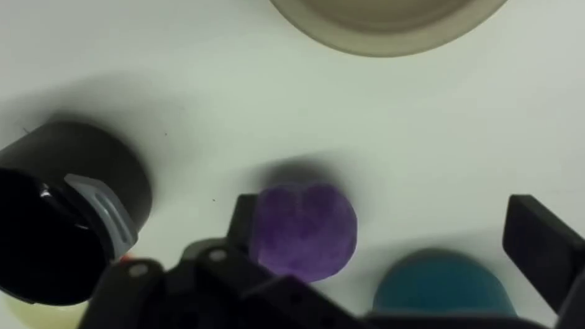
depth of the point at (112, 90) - 32.5cm
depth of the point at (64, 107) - 33.5cm
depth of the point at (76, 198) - 27.2cm
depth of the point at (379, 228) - 36.4cm
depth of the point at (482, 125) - 31.3cm
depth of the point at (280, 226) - 29.7cm
